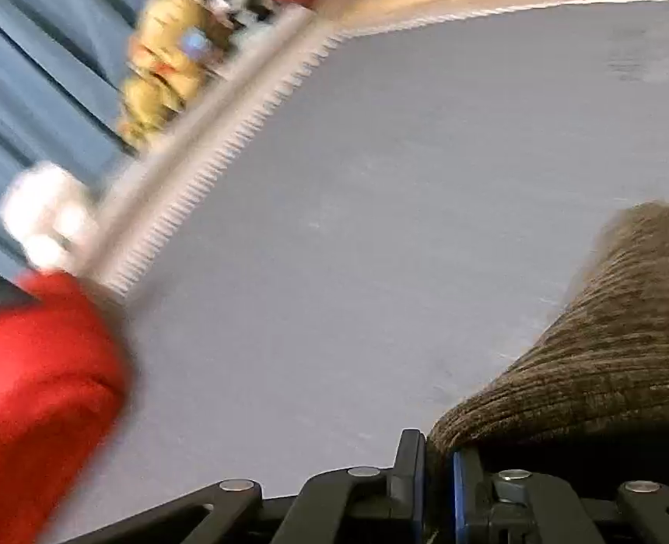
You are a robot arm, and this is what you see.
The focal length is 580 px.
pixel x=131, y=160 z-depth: 156.6cm
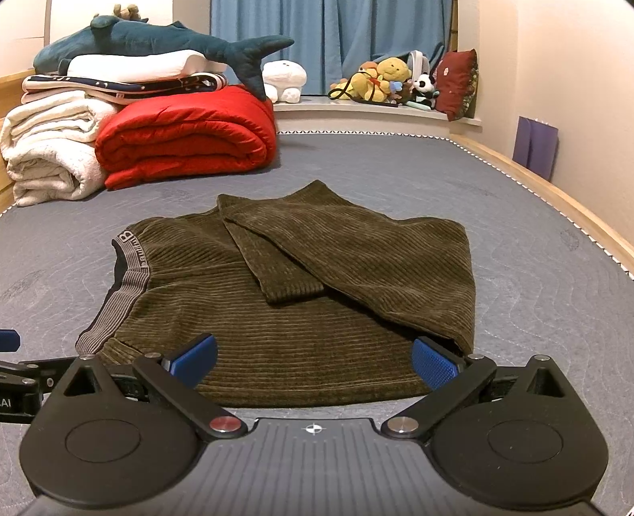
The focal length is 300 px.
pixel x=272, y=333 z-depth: 33.7cm
